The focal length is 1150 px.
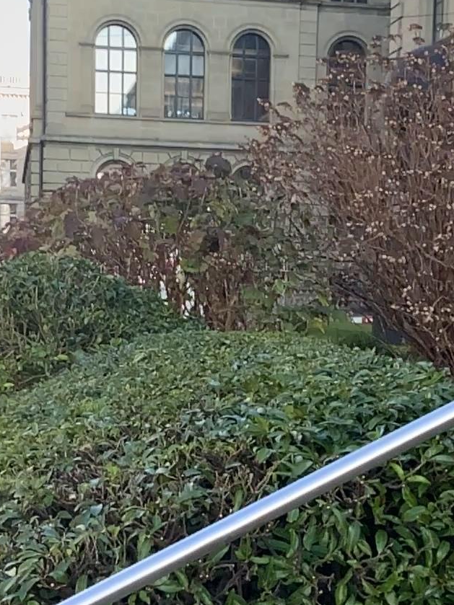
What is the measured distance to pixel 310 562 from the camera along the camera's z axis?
2.91 metres

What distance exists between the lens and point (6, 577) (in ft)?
9.54

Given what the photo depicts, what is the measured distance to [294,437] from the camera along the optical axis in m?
3.44

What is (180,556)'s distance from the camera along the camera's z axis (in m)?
2.41
